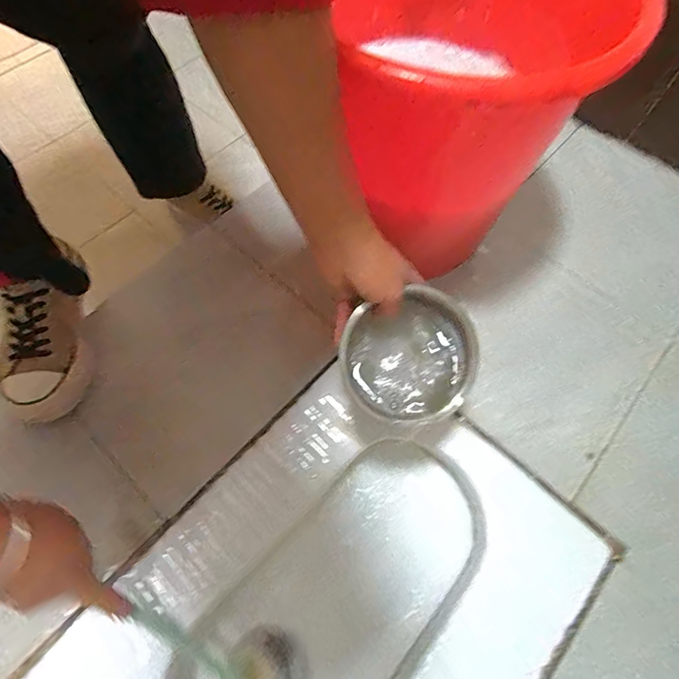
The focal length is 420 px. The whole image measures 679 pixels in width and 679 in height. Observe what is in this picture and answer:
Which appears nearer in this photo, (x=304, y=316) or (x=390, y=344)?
(x=390, y=344)

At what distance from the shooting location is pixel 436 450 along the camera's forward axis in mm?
513

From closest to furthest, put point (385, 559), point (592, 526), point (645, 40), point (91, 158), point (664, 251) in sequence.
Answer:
point (645, 40), point (592, 526), point (385, 559), point (664, 251), point (91, 158)

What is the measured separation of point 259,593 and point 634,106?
1.112 m

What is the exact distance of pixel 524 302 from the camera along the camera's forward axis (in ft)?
1.995

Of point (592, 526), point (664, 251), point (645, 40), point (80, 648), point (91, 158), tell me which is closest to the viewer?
point (645, 40)

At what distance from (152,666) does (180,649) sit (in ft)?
0.101

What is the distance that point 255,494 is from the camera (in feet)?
1.599

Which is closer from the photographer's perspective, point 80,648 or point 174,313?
point 80,648

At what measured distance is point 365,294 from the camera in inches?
14.33

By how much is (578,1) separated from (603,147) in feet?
1.137

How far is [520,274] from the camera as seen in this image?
0.627m

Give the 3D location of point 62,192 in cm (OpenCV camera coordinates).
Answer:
(-52.6, -27.9, 79.4)

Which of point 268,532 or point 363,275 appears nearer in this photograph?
point 363,275

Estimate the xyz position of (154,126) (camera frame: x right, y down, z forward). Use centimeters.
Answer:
(-29.5, -34.1, 67.0)

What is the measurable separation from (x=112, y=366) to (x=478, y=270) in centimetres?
51.9

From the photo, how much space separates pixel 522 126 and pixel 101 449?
549mm

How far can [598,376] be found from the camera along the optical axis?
22.50 inches

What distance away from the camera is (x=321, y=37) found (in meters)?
0.272

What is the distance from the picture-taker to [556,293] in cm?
61.9

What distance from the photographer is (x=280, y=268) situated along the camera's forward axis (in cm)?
59.2

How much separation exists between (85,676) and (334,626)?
0.884 feet

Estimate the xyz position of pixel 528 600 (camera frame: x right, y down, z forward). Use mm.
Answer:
(201, 277, 446)
